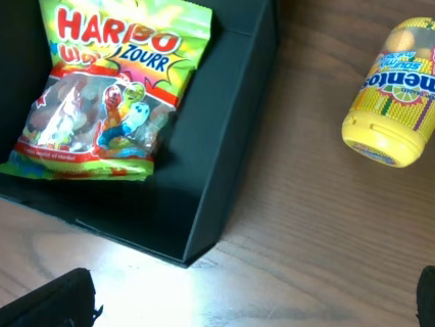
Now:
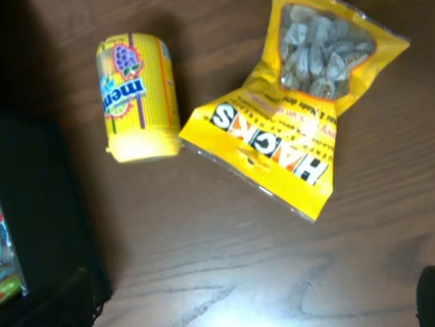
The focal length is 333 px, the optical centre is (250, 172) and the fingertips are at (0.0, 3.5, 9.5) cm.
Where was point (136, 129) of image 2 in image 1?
[408, 126]
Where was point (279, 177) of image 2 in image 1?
out of view
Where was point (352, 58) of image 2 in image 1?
out of view
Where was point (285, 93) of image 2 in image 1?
out of view
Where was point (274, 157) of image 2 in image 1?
out of view
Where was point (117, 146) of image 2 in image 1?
[369, 127]
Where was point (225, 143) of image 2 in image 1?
out of view
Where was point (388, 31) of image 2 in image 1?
out of view
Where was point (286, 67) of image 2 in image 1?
out of view
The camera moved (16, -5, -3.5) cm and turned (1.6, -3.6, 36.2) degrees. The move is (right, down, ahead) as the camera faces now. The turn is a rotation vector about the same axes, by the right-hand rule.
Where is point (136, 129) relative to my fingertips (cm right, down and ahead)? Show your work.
Same point in image 1: (408, 126)
Lens distortion: small
Without the rotation = (408, 126) rotated by (-1.6, 3.6, -36.2) degrees = (375, 41)
Disparity in x = 375 - 136 = 239 px
Pixels from centre = 375 - 250 = 125 px
Depth = (focal length × move right - pixels from centre × move ahead) / disparity = (333 × 16 - 125 × (-3.5)) / 239 = (5328 - (-437.5)) / 239 = 5765.5 / 239 = 24.1 cm
Right of the camera = (x - centre x) × depth / focal length = (136 - 250) × 24.1 / 333 = -8.3 cm
Down from the camera = (y - centre y) × depth / focal length = (129 - 172) × 24.1 / 333 = -3.1 cm
Offset = (right, down, depth) - fingertips = (-8.3, -3.1, 24.1) - (0.0, 3.5, 9.5) = (-8.3, -6.6, 14.6) cm
If I closed now, would that point be between the fingertips? no
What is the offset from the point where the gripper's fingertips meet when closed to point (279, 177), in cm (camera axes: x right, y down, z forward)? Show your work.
Same point in image 1: out of view, so can't triangulate
Depth by eye ≈ 23.4 cm
Right of the camera = (x - centre x) × depth / focal length = (279 - 250) × 23.4 / 333 = 2.0 cm
Down from the camera = (y - centre y) × depth / focal length = (177 - 172) × 23.4 / 333 = 0.4 cm
Offset = (right, down, depth) - fingertips = (2.0, 0.4, 23.4) - (0.0, 3.5, 9.5) = (2.0, -3.1, 13.9) cm
If I closed now, would that point be between the fingertips? no
